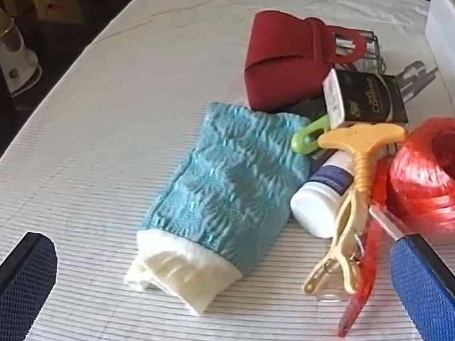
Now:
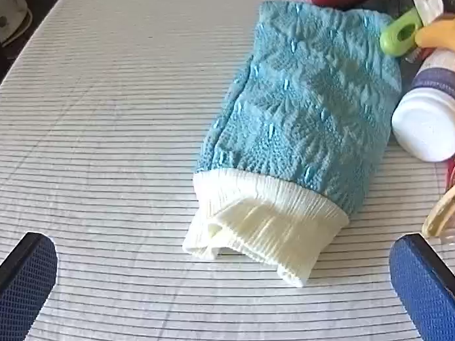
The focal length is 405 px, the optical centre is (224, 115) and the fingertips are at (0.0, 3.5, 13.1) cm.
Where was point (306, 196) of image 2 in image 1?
[206, 253]
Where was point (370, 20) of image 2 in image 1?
[291, 122]
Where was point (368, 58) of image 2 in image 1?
[282, 154]
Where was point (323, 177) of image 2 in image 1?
[221, 242]
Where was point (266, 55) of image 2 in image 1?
[204, 148]
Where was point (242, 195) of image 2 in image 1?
[164, 248]
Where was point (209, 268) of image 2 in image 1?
[140, 296]
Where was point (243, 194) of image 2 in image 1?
[165, 248]
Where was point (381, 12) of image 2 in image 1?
[302, 116]
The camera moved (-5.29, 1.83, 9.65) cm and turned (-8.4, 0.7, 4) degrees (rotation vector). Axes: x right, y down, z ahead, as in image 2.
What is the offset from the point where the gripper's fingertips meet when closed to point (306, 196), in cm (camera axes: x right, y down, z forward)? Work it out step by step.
In image 1: (206, 253)
Lens distortion: small
With the camera's turn undone = (206, 253) rotated by (8.4, -0.7, -4) degrees = (209, 191)
Parallax in x = 209 − 306 = -97 px
Pixels from centre = 209 − 224 = -15 px
Depth = (focal length × move right − pixels from centre × move ahead) / parallax = (405 × (-5.29) − (-15) × 9.65) / (-97) = (-2142.45 − (-144.75)) / (-97) = -1997.7 / (-97) = 20.6 cm
Right of the camera ≈ 4.3 cm
Down from the camera ≈ 4.2 cm
From the fingertips = (right, down, depth) − fingertips = (4.3, 4.2, 20.6) − (0.0, 3.5, 13.1) = (4.3, 0.7, 7.5) cm
Between the fingers? no
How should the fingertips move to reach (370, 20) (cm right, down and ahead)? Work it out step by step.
In image 1: (291, 122)
Lens distortion: too large to triangulate
Estimated depth ≈ 28.9 cm
Right of the camera ≈ 11.1 cm
Down from the camera ≈ -7.3 cm
From the fingertips = (right, down, depth) − fingertips = (11.1, -7.3, 28.9) − (0.0, 3.5, 13.1) = (11.1, -10.8, 15.8) cm
Between the fingers? no
